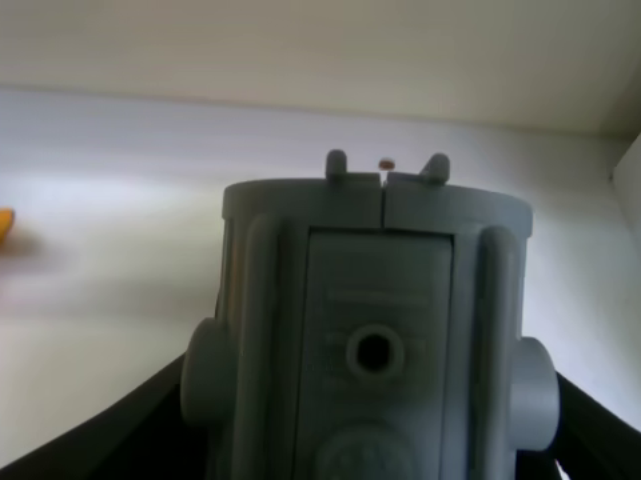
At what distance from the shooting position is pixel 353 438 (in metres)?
0.061

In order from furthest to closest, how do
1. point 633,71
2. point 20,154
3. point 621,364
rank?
point 20,154 > point 633,71 > point 621,364

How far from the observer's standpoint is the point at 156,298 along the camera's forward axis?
161 millimetres

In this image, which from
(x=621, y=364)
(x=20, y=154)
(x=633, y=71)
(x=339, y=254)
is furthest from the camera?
(x=20, y=154)

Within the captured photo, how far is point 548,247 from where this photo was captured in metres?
0.171

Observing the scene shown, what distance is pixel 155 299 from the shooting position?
0.527ft

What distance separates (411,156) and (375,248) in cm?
14.9

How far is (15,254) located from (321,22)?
0.515ft

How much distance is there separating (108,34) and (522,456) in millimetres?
229

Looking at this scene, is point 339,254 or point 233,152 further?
point 233,152

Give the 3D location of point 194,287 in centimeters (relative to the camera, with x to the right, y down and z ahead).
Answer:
(-4.7, 1.8, 16.4)

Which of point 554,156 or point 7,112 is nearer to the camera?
point 554,156

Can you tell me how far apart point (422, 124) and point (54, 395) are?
191mm

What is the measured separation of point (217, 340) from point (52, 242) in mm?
141

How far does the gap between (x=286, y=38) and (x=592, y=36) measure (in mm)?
129

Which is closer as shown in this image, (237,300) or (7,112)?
(237,300)

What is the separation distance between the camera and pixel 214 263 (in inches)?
6.67

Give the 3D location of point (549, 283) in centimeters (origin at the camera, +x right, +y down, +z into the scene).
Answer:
(8.7, 1.7, 16.2)

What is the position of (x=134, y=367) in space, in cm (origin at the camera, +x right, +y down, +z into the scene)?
(-6.2, 4.2, 14.5)

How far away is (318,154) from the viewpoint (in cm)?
20.5

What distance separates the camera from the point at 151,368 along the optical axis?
0.145 metres

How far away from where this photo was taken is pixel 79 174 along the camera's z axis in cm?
19.9

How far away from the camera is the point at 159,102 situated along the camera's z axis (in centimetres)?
22.9
